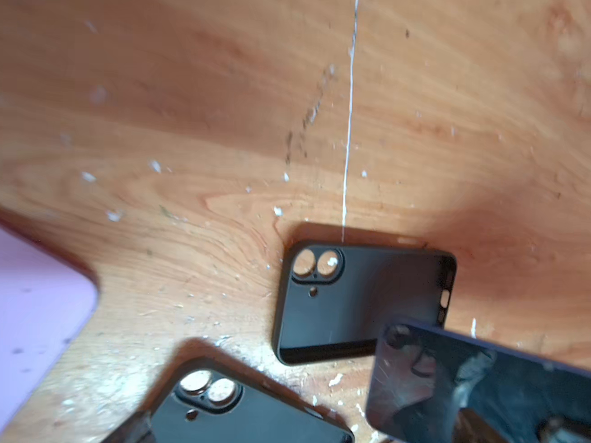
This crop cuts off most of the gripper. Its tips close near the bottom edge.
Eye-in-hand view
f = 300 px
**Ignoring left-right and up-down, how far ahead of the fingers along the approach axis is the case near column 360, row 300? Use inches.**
4.4 in in the pointing direction.

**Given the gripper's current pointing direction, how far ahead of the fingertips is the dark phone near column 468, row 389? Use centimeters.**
The dark phone near column 468, row 389: 5.9 cm.

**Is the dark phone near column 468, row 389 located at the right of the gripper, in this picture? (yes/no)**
yes

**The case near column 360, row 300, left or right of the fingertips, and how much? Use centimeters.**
4.4 cm right.

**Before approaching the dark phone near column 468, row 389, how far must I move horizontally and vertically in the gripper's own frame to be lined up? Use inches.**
It's 3.8 in right and 2.2 in down in the gripper's frame.

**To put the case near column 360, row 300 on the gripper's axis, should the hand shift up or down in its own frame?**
For pointing at the case near column 360, row 300, the required vertical shift in gripper coordinates is down.

